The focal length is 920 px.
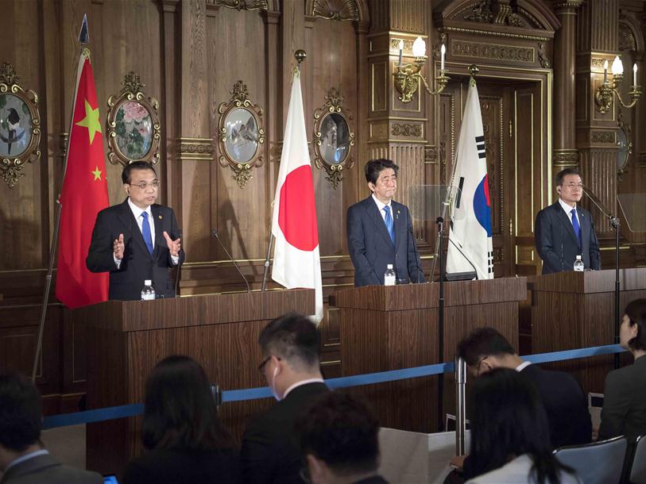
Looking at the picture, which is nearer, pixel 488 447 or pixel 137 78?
pixel 488 447

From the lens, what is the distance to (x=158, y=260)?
17.0 feet

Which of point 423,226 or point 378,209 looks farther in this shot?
point 423,226

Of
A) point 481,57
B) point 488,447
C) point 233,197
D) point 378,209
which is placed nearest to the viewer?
point 488,447

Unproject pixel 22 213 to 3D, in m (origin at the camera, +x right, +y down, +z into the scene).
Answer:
(-2.03, -0.19, 6.22)

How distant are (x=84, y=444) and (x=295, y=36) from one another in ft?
12.1

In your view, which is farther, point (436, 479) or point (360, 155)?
point (360, 155)

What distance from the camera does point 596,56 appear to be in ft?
29.9

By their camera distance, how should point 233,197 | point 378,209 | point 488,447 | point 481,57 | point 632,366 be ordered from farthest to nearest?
point 481,57
point 233,197
point 378,209
point 632,366
point 488,447

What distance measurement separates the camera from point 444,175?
27.6 ft

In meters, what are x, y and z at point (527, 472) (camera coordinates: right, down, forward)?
(0.54, 0.61, 2.42)

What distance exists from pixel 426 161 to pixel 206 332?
13.2 feet

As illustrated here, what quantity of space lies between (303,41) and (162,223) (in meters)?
2.76

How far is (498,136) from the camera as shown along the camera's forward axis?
9114 mm

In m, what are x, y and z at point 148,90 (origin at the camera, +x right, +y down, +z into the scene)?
(-1.28, -1.11, 6.76)

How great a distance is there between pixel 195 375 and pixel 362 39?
574 cm

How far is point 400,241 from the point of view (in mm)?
6015

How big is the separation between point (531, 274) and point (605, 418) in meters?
5.17

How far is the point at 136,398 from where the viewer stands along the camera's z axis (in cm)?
435

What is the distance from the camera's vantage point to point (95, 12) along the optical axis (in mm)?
6479

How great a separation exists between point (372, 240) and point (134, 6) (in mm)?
2509

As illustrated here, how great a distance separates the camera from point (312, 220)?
21.6 ft

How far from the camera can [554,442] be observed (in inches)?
139
